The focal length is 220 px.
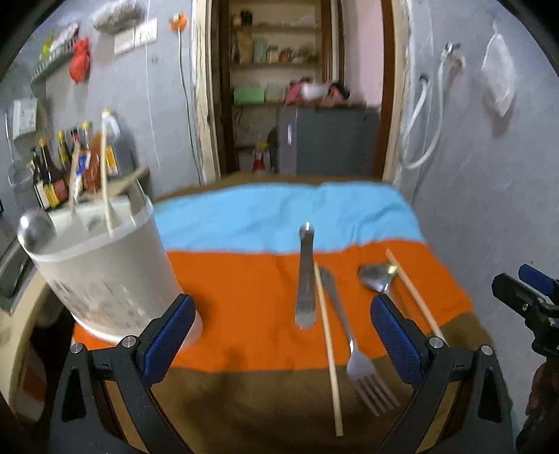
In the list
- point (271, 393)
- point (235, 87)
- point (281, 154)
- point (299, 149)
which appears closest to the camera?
point (271, 393)

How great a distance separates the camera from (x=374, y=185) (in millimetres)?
383

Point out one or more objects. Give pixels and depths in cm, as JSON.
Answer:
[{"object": "white utensil holder", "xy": [105, 269], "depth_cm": 9.9}, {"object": "knife", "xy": [306, 279], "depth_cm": 23.9}, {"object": "spoon", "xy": [376, 278], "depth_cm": 22.8}, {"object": "fork", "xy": [353, 346], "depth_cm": 16.5}, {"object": "grey cabinet", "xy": [325, 140], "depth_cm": 101.4}, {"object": "striped cloth", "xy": [245, 297], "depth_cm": 21.7}]

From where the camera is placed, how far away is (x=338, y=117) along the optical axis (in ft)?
3.12

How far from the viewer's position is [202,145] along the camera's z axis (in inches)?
25.28

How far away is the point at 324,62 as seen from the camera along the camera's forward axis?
1.39m

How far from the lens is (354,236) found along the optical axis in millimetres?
299

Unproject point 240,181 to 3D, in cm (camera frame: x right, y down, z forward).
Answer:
(-7.8, -10.3, 39.8)

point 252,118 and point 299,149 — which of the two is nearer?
point 299,149

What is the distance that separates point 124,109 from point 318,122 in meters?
0.87

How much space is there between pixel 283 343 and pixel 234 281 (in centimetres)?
9.1

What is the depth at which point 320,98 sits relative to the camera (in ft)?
3.64

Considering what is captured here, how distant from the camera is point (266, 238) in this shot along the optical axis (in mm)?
294

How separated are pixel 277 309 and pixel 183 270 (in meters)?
0.12

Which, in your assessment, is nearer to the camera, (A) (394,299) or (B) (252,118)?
(A) (394,299)

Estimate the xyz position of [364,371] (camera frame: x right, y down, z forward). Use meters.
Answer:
(0.070, 0.114, 0.144)

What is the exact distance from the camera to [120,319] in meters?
0.13

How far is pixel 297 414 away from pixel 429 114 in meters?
0.95
